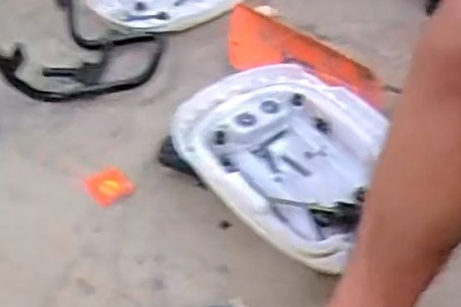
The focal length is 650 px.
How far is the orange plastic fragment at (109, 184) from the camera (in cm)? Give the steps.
Endpoints: (90, 195), (126, 175)
Physical span: about 6.0 cm
Span in the image = sqrt((126 - 90)^2 + (195 - 175)^2) = 41 px
Depth = focal length * physical span / span in the image = 650 * 6.0 / 41 = 95.1 cm
